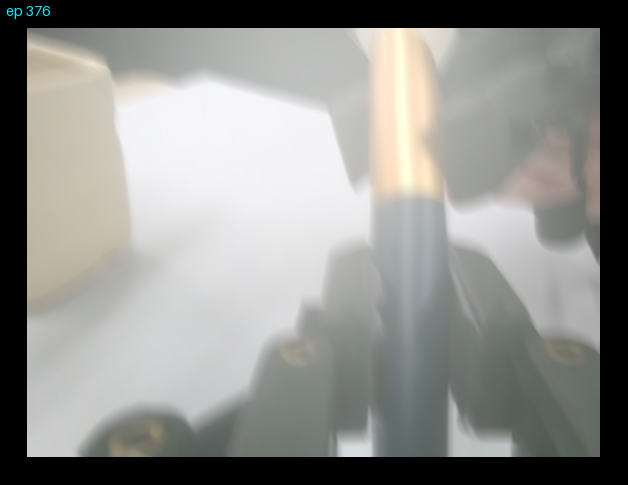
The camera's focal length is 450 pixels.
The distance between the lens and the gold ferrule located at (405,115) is 97 millimeters.
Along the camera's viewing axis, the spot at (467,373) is 71 millimeters out.
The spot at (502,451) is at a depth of 190 millimeters.
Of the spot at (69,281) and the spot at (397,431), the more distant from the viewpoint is the spot at (69,281).
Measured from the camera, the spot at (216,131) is 457 millimeters away.
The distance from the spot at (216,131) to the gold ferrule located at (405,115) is 387 millimeters.
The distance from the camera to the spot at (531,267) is 317 millimeters.
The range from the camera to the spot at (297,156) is 431 millimeters.
